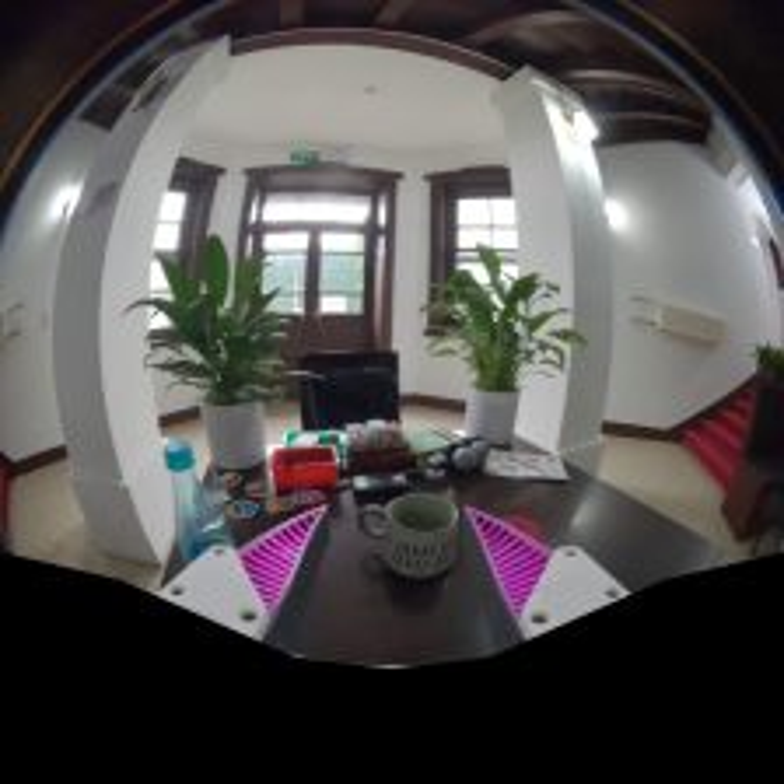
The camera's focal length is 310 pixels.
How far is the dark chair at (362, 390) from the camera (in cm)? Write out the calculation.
Real span ~ 38.0 cm
Edge pixels: (302, 390), (397, 390)
Span in the image = 397 - 302 = 95 px
Depth = focal length * real span / span in the image = 310 * 38.0 / 95 = 124.0 cm
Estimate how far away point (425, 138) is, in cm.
258.5
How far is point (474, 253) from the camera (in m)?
3.341
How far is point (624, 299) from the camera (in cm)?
244.0
